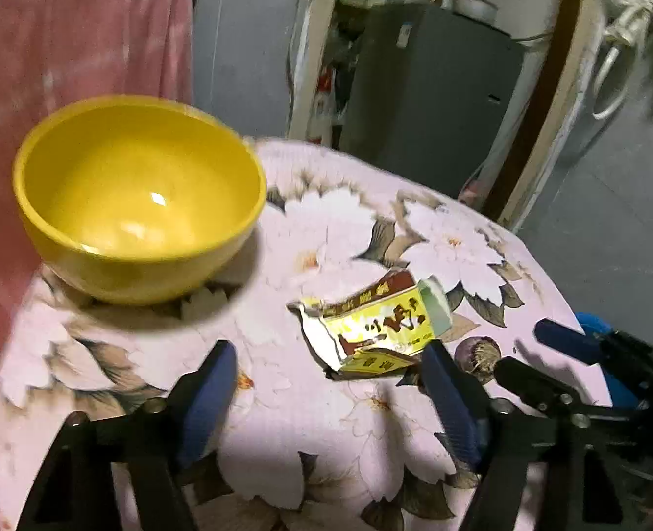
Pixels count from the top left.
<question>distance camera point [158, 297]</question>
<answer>12.3 cm</answer>
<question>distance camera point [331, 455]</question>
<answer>11.6 cm</answer>
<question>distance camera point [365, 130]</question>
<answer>115.9 cm</answer>
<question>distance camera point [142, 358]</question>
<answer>11.7 cm</answer>
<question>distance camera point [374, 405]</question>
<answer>14.4 cm</answer>
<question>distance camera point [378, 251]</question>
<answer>21.0 cm</answer>
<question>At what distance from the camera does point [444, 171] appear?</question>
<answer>110.8 cm</answer>
